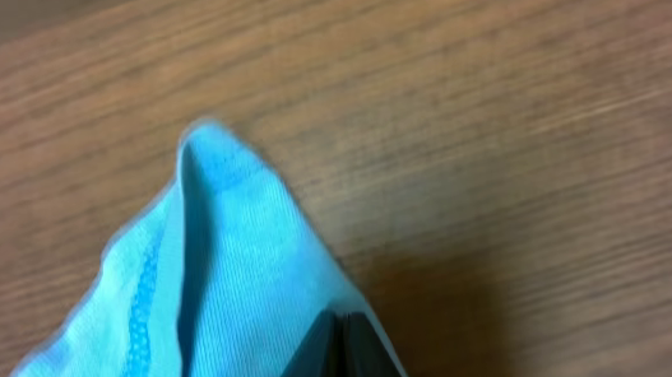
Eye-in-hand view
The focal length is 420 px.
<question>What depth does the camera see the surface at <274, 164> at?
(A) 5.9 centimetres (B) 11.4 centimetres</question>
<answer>(B)</answer>
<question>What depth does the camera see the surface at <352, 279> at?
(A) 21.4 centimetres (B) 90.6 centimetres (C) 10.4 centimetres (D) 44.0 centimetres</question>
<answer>(C)</answer>
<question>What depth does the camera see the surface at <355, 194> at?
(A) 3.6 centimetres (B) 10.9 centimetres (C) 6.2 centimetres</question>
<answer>(B)</answer>
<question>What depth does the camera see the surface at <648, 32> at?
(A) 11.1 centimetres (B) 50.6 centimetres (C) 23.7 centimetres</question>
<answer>(A)</answer>
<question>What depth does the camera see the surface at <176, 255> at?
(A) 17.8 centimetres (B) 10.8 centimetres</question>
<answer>(B)</answer>
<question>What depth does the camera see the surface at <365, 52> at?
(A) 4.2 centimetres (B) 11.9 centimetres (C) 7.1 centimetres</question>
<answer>(B)</answer>
